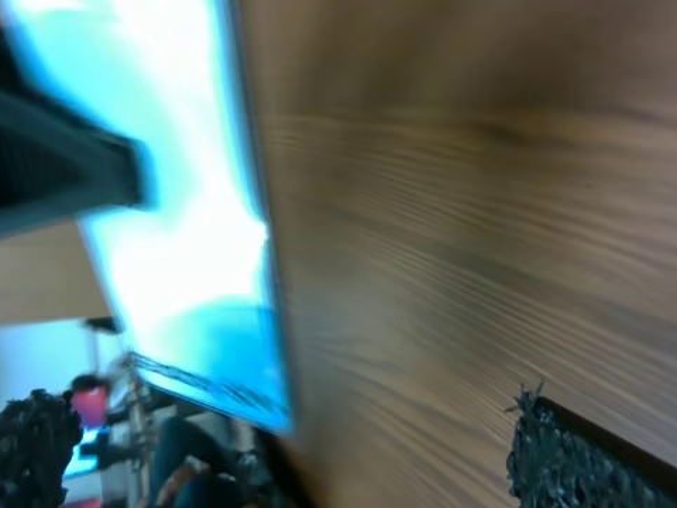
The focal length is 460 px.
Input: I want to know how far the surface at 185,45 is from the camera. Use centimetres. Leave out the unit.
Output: 10.9
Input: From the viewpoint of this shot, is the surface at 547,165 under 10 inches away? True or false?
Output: True.
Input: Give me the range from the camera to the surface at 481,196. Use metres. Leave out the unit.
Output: 0.240
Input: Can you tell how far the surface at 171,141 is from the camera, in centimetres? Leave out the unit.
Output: 12.3
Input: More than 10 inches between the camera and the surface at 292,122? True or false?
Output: True.
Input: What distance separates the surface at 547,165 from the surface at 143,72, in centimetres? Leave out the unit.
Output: 16.9
